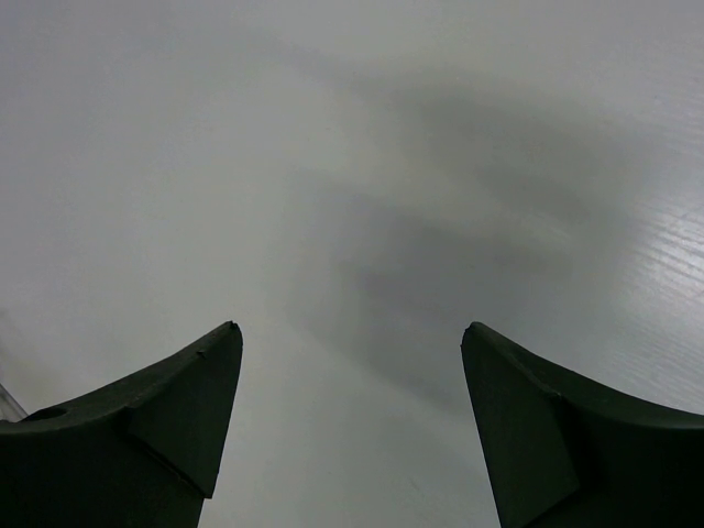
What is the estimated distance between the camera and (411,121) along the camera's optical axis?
0.222m

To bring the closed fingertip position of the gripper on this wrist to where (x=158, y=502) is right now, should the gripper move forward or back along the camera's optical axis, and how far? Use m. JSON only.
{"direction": "back", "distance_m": 0.063}

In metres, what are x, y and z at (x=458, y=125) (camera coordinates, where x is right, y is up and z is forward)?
(0.048, 0.070, 0.211)

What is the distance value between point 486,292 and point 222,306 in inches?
7.14

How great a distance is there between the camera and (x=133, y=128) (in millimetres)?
325

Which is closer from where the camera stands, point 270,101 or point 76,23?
point 270,101

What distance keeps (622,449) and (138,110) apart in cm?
36.0

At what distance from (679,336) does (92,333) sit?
1.397 ft

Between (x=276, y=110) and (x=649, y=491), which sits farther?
(x=276, y=110)

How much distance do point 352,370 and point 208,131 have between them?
184mm

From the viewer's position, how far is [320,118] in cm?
24.7

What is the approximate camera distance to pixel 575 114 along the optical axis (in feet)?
0.613

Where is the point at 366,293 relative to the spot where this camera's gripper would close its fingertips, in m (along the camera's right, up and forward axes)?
(0.007, 0.008, 0.097)

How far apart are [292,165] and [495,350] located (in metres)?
0.184

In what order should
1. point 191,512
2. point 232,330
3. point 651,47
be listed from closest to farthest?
1. point 191,512
2. point 232,330
3. point 651,47

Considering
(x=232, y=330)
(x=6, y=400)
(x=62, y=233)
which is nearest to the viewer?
(x=232, y=330)

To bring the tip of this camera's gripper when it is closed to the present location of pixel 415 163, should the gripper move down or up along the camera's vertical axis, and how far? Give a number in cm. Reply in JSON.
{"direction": "up", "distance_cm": 7.6}

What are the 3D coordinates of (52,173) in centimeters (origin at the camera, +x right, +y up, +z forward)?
(-27.7, 8.6, 38.5)

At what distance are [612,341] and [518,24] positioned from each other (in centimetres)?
14.8

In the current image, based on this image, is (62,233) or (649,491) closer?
(649,491)

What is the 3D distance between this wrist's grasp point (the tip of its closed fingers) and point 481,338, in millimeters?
44

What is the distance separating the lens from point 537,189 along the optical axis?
0.648ft

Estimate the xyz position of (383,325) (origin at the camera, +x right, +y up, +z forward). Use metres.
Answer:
(0.013, -0.031, 0.243)

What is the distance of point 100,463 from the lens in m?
0.066

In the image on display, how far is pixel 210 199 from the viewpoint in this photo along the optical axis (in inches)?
11.63

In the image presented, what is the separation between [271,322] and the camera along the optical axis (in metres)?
0.282

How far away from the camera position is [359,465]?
0.263m
